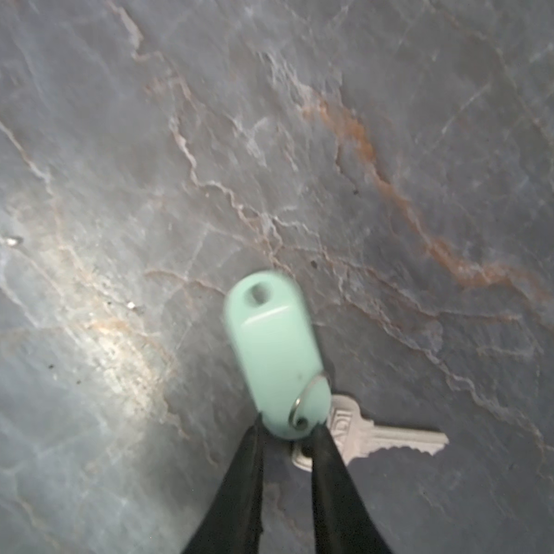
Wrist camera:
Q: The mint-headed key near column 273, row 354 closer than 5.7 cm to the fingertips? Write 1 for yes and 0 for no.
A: 1
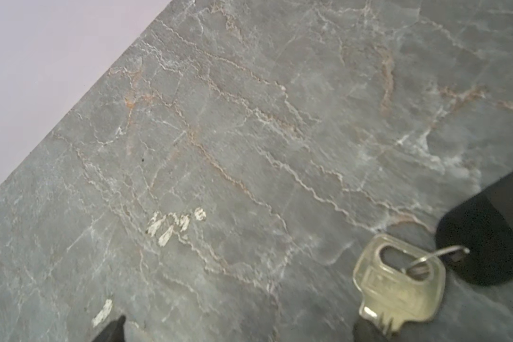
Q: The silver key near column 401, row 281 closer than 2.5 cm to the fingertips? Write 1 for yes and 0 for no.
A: 0
